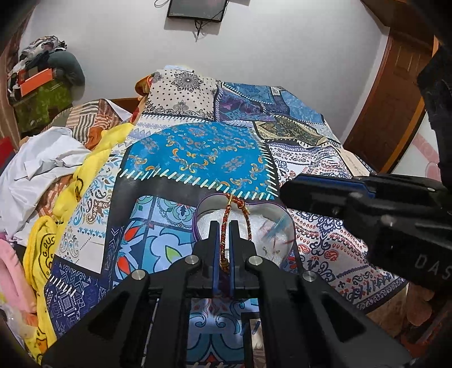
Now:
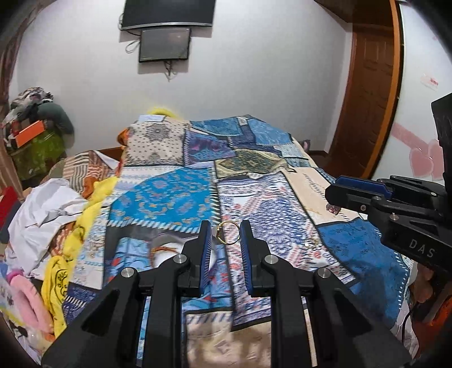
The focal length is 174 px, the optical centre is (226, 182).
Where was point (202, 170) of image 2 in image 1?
[241, 128]
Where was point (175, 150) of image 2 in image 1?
[206, 104]
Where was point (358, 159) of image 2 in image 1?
[372, 158]
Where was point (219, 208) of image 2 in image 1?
[275, 172]
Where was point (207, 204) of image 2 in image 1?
[260, 165]
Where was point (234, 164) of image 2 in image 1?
[276, 129]
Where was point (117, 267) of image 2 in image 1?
[132, 244]
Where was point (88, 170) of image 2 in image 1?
[96, 120]
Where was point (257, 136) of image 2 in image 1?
[291, 109]
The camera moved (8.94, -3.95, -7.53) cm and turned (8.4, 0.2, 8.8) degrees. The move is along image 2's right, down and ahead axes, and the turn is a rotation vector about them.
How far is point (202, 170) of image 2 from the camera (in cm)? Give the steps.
Same point in image 1: (241, 128)
Lens distortion: small
With the camera's turn undone = (241, 128) rotated by (-8.4, -0.2, -8.8) degrees = (234, 153)
Shift in x = 234 - 202 = 32 px
Pixels from centre = 234 - 226 = 8 px
Depth = (focal length · move right - pixels from centre · move ahead) / shift = (174 · 8.94 - 8 · (-7.53)) / 32 = (1555.56 - (-60.24)) / 32 = 1615.8 / 32 = 50.5 cm
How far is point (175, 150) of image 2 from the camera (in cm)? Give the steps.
Same point in image 1: (206, 104)
Lens distortion: too large to triangulate
Depth by eye ≈ 60.5 cm
